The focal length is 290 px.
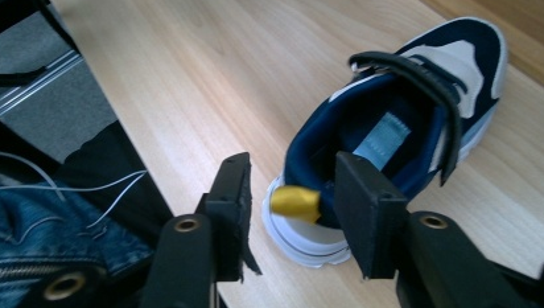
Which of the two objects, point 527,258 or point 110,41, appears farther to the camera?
point 110,41

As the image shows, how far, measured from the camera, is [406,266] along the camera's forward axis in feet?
0.23

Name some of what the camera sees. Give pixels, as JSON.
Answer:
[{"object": "sneaker", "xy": [394, 138]}]

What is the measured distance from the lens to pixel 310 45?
0.28 metres

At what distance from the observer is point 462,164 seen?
0.22m

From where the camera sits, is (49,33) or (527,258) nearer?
(527,258)

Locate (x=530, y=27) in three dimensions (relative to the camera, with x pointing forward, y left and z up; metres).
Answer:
(0.248, -0.222, 0.109)

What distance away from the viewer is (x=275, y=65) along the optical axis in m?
0.28

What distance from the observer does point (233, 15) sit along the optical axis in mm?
310

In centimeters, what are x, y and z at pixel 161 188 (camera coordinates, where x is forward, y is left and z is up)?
(26.0, 10.1, -3.1)

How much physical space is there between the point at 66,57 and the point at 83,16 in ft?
3.62

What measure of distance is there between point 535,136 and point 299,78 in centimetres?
19.3

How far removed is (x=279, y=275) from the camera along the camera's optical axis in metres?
0.22

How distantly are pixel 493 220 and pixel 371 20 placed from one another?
201mm

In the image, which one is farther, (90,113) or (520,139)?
(90,113)

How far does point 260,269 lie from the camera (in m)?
0.22

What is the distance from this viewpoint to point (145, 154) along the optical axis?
0.27 metres

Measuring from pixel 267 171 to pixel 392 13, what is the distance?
7.66 inches
